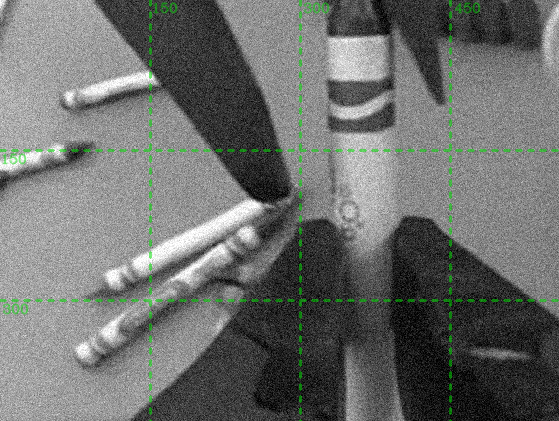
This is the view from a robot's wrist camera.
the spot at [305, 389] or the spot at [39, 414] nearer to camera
Checking the spot at [305, 389] against the spot at [39, 414], the one with less depth is the spot at [305, 389].
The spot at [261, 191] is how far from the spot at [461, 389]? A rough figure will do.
The straight-line distance between the spot at [461, 389] and the spot at [261, 191] is 38 mm.
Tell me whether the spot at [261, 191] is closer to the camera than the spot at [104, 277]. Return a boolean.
true
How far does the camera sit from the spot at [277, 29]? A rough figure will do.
The range from the camera to the spot at [277, 29] is 368 mm.
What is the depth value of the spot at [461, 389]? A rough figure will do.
From the look of it, the spot at [461, 389] is 76 mm from the camera.
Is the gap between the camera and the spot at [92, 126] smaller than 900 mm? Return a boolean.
true
